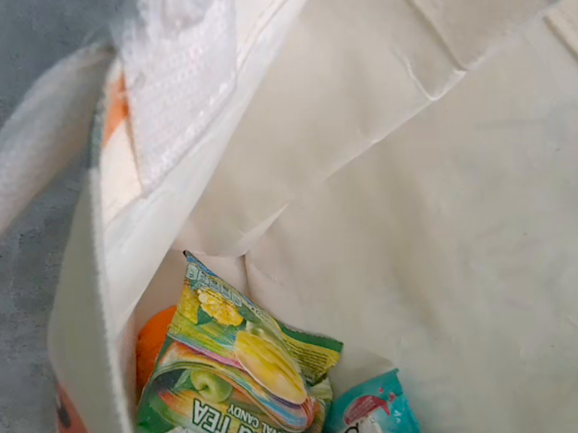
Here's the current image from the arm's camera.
1. Is the spot at pixel (461, 388) nearer to the camera than the spot at pixel (134, 103), or the other way round?
the spot at pixel (134, 103)
2. Find the distance between the spot at pixel (119, 168) and the camera. (Unit: centimeters)
9.0 centimetres
3. please estimate depth for the spot at pixel (132, 59)
(Unit: centimeters)
8.5 centimetres
4. what depth is the spot at pixel (119, 16) at
(Unit: centimeters)
8.4 centimetres
5. From where this photo was taken, how far away is the spot at pixel (526, 53) in centimeters?
20.9 centimetres
6. I'd like the distance from the camera to the spot at pixel (394, 350). (Unit: centimeters)
30.6 centimetres
